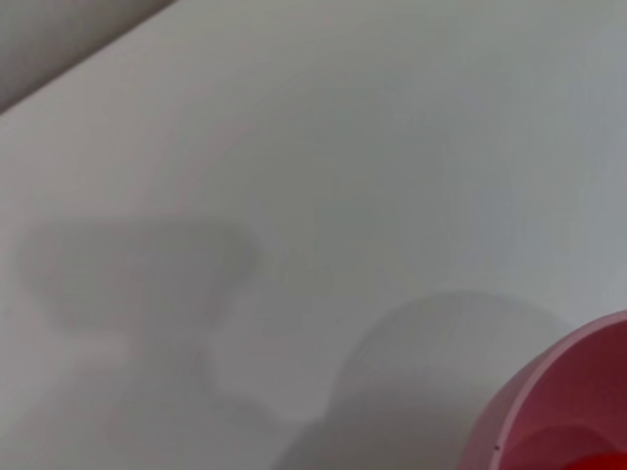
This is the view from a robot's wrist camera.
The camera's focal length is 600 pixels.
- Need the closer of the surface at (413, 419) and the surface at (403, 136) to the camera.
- The surface at (413, 419)
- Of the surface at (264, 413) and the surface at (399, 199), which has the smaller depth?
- The surface at (264, 413)
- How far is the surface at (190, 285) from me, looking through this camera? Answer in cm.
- About 26.8 centimetres
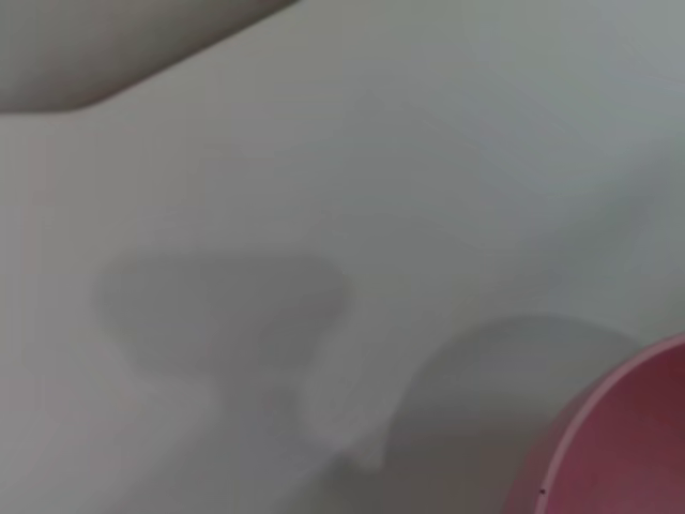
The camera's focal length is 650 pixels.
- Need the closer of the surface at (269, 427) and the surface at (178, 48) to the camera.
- The surface at (269, 427)
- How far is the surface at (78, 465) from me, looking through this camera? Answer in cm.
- About 24.5 centimetres
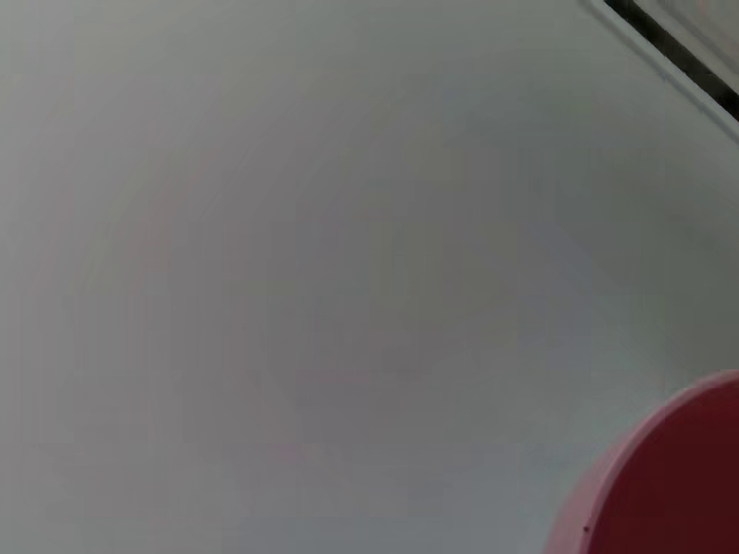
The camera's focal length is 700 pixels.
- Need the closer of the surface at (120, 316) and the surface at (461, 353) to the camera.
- The surface at (120, 316)
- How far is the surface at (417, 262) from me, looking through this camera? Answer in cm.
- About 57.3 centimetres
